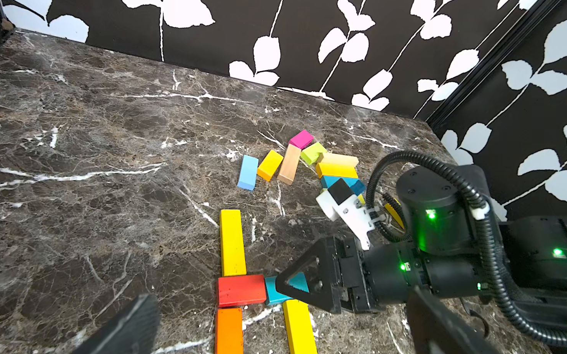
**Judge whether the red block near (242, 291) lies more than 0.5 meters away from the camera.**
No.

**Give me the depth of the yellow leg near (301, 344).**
0.325 meters.

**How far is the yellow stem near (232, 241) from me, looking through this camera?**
0.365 meters.

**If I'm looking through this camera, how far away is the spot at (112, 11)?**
0.500 meters.

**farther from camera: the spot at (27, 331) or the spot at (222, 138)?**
The spot at (222, 138).

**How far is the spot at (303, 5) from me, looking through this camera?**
0.574 meters.

